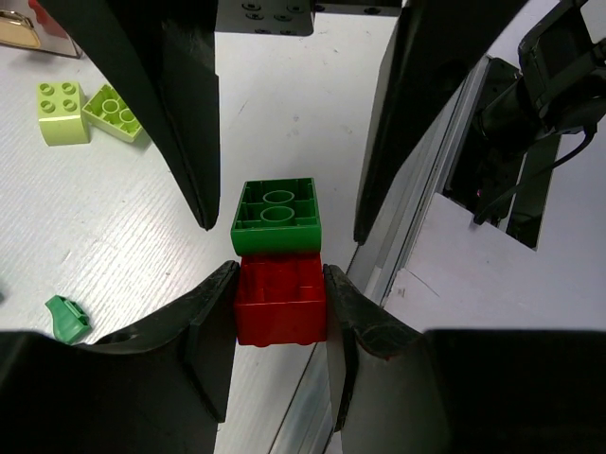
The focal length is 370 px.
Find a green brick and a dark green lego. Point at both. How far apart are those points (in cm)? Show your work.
Green brick: at (276, 221), depth ~ 13.8 cm
Dark green lego: at (70, 321), depth ~ 26.4 cm
Difference in the image plane ~ 16.9 cm
Depth difference = 26.4 - 13.8 = 12.6 cm
Straight-line distance = sqrt(difference in the image plane**2 + depth difference**2) = sqrt(16.9**2 + 12.6**2) = 21.1 cm
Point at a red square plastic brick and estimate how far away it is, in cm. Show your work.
Pixel: (280, 298)
Edges: (278, 254), (281, 343)
Size in pixels = sqrt((281 - 278)**2 + (343 - 254)**2) = 89 px
True size ~ 3.3 cm
Depth = focal length * true size / size in pixels = 370 * 3.3 / 89 = 13.7 cm
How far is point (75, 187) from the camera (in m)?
0.304
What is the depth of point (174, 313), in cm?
9.2
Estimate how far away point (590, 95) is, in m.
0.285
